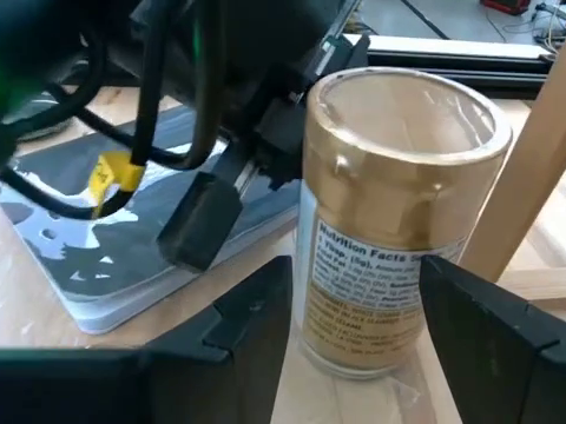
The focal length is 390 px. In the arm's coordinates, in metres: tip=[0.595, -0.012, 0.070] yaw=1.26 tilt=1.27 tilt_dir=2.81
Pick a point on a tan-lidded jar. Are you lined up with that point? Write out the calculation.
Tan-lidded jar: pixel (389, 224)
Going straight down, the gripper lands at: (335, 398)
Error right in the picture ~ 0.007 m
Error up in the picture ~ 0.008 m
Picture right, in the arm's axes = (cos(yaw), sin(yaw)) = (cos(1.26), sin(1.26)) = (0.306, 0.952)
Picture up, in the arm's axes = (-sin(yaw), cos(yaw)) = (-0.952, 0.306)
Move = error right * picture right + error up * picture up = 0.007 * (0.306, 0.952) + 0.008 * (-0.952, 0.306) = (-0.005, 0.009) m
Goal = tip + move = (0.595, -0.012) + (-0.005, 0.009) = (0.590, -0.003) m
Length of the move = sqrt((-0.005)**2 + 0.009**2) = 0.010 m
Lined up (within 0.02 m)? 0.010 < 0.02, so yes
